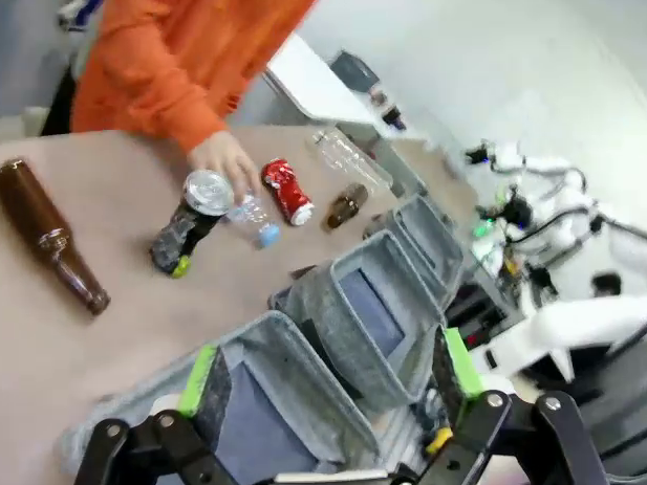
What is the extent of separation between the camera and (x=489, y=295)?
82.24 inches

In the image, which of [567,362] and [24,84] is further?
[567,362]

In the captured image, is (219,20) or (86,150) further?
(219,20)

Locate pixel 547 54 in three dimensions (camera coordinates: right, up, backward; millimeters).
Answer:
(1865, 1562, -2492)

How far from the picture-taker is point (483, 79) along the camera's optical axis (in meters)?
2.857

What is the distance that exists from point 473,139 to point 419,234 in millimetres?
2471

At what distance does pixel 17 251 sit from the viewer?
303 millimetres

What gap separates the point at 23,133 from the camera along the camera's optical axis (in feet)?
3.919

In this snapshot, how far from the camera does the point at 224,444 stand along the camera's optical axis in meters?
0.349

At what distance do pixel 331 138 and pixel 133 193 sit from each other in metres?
0.696

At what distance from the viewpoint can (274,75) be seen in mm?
1119

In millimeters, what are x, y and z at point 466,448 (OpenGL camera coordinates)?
(33, -48, -75)

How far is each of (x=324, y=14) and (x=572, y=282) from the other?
3379mm

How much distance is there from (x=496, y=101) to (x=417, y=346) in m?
2.934

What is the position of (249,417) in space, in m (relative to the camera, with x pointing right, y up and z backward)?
(-0.083, -0.195, -0.387)

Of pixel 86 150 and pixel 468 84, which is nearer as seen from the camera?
pixel 86 150

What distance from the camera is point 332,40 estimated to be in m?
3.358

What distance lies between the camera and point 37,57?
1.530 metres

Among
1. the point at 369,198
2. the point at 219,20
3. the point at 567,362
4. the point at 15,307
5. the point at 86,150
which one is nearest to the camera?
the point at 15,307

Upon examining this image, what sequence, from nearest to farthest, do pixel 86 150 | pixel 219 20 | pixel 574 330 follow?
1. pixel 86 150
2. pixel 219 20
3. pixel 574 330

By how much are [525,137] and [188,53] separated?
3040 mm

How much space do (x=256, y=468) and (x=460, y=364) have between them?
0.334m

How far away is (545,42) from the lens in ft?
8.078
